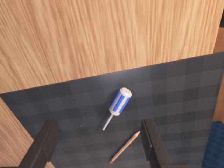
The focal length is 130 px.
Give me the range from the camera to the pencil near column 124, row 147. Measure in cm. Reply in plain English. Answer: The depth of the pencil near column 124, row 147 is 28.6 centimetres.
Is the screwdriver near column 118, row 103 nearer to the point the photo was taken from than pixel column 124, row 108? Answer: yes
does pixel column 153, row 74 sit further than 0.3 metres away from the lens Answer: no
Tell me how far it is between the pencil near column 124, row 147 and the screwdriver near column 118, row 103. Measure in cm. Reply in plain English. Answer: As the crow flies, the pencil near column 124, row 147 to the screwdriver near column 118, row 103 is 13.7 centimetres.
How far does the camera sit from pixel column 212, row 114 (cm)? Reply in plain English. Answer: Pixel column 212, row 114 lies at roughly 24.5 centimetres from the camera.
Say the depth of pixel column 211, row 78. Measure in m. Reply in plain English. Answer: Looking through the camera, pixel column 211, row 78 is about 0.207 metres away.
